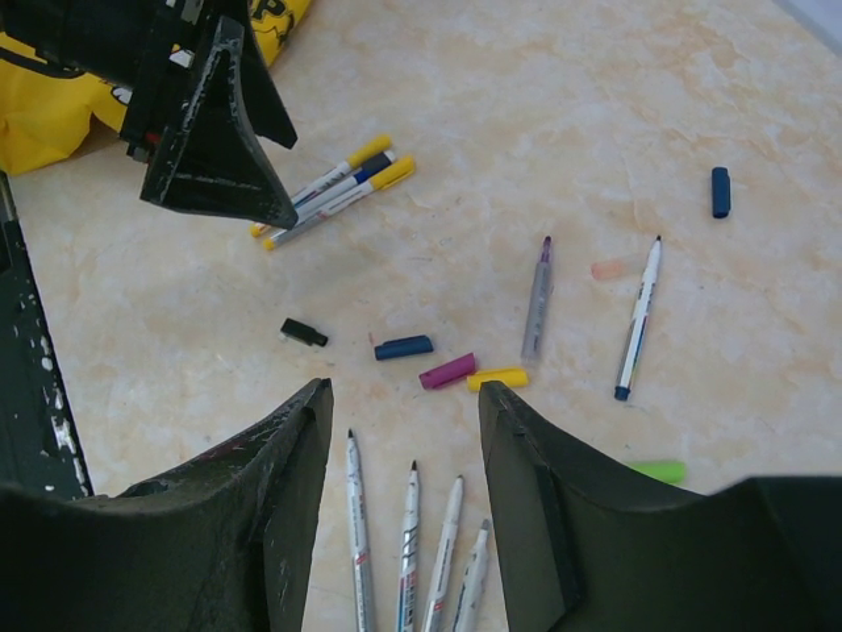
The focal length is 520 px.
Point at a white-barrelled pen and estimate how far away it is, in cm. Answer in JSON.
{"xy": [434, 611], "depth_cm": 31.1}
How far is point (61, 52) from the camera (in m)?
0.24
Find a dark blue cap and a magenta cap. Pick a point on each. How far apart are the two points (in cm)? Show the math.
Dark blue cap: pixel (413, 345), depth ≈ 37.0 cm
Magenta cap: pixel (457, 369), depth ≈ 36.2 cm
Offset across the image ≈ 3.5 cm
Depth offset = 37.0 - 36.2 = 0.8 cm
Straight-line distance = sqrt(offset across the image^2 + depth offset^2) = sqrt(3.5^2 + 0.8^2) = 3.6 cm
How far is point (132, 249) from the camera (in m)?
0.43
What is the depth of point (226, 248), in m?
0.42
